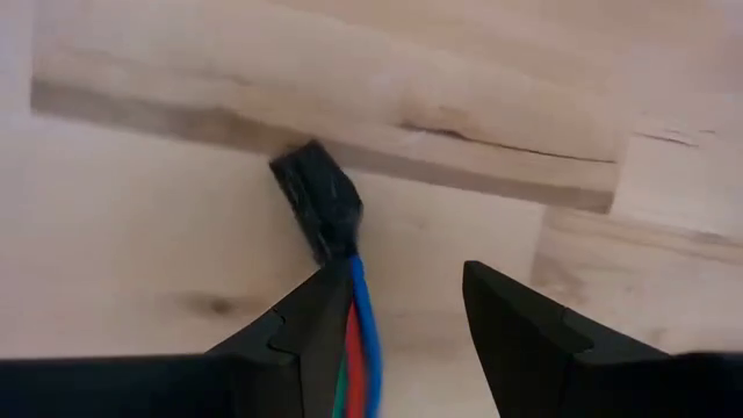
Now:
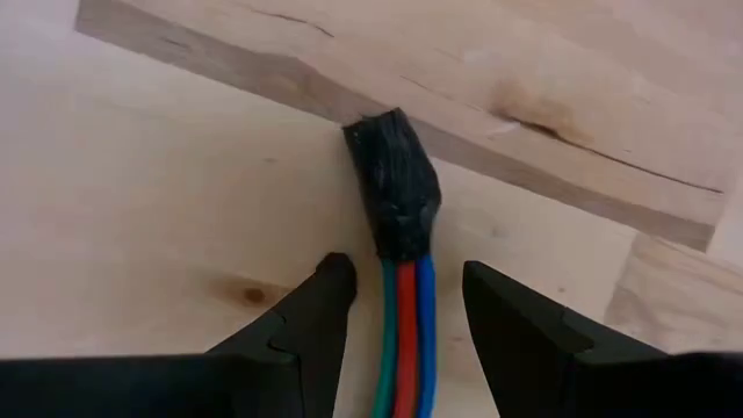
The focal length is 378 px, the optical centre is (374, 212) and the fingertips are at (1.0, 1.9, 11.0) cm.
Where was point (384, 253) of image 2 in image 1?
[322, 254]
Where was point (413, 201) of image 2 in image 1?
[338, 209]
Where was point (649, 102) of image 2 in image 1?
[537, 98]
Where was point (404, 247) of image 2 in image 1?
[337, 247]
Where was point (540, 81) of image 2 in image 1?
[439, 94]
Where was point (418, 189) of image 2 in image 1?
[341, 199]
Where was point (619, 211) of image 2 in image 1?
[526, 192]
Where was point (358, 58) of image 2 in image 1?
[274, 100]
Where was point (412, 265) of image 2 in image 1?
[347, 260]
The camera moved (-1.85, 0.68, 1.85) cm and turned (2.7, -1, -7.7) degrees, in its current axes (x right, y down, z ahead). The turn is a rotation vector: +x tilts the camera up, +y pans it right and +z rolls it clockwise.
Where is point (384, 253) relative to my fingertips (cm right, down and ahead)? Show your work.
Same point in image 1: (322, 254)
Lens distortion: small
Without the rotation = (322, 254) rotated by (-2.7, 1, 7.7) degrees = (322, 265)
Parallax in x = 322 - 384 = -62 px
Pixels from centre = 322 - 374 = -52 px
Depth = (focal length · move right - pixels from centre · move ahead) / parallax = (378 · (-1.85) - (-52) · 1.85) / (-62) = (-699.3 - (-96.2)) / (-62) = -603.1 / (-62) = 9.7 cm
Right of the camera = (x - centre x) · depth / focal length = (384 - 374) · 9.7 / 378 = 0.3 cm
Down from the camera = (y - centre y) · depth / focal length = (253 - 212) · 9.7 / 378 = 1.1 cm
Offset = (right, down, depth) - fingertips = (0.3, 1.1, 9.7) - (1.0, 1.9, 11.0) = (-0.7, -0.8, -1.3) cm
Would closing now pinch that exact spot? maybe
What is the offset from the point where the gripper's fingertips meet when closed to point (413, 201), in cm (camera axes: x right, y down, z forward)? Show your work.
Same point in image 1: (338, 209)
Lens distortion: small
Without the rotation = (338, 209) rotated by (-2.7, 1, 7.7) degrees = (344, 222)
Parallax in x = 344 - 413 = -69 px
Pixels from centre = 344 - 374 = -30 px
Depth = (focal length · move right - pixels from centre · move ahead) / parallax = (378 · (-1.85) - (-30) · 1.85) / (-69) = (-699.3 - (-55.5)) / (-69) = -643.8 / (-69) = 9.3 cm
Right of the camera = (x - centre x) · depth / focal length = (413 - 374) · 9.3 / 378 = 1.0 cm
Down from the camera = (y - centre y) · depth / focal length = (201 - 212) · 9.3 / 378 = -0.3 cm
Offset = (right, down, depth) - fingertips = (1.0, -0.3, 9.3) - (1.0, 1.9, 11.0) = (0.0, -2.2, -1.7) cm
Would closing now pinch that exact spot? no
